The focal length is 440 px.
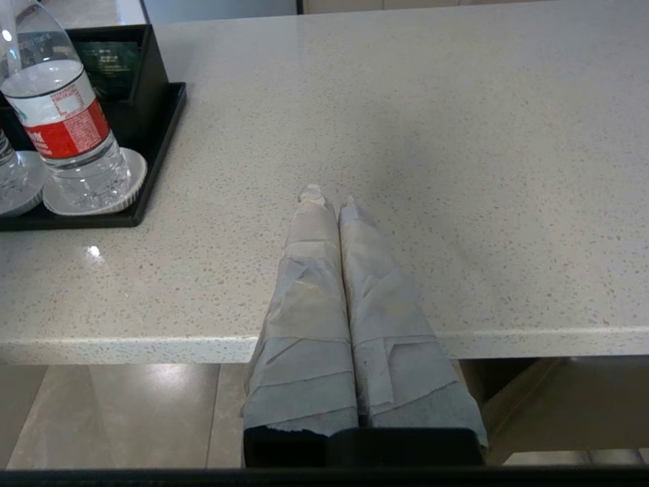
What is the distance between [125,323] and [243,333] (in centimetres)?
9.6

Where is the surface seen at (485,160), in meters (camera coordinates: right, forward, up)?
(0.166, 0.460, 0.086)

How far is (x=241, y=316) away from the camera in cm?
34.3

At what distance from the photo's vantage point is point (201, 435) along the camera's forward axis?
104.1 cm

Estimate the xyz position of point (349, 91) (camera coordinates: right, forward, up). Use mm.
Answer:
(31, 551, 192)

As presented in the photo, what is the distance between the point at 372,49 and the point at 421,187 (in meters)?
0.291

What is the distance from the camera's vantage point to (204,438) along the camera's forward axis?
1.035 meters

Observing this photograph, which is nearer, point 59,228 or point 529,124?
point 59,228

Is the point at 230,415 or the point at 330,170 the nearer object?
the point at 330,170

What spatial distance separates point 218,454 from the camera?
101.3cm

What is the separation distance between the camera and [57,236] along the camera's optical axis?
391mm

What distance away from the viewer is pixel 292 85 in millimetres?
564

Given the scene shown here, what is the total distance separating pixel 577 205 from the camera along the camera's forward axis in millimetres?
413

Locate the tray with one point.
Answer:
(155,138)

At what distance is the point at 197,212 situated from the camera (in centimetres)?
41.5

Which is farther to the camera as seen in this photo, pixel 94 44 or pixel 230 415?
pixel 230 415

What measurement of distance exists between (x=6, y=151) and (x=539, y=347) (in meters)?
0.504

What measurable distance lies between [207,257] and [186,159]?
145 millimetres
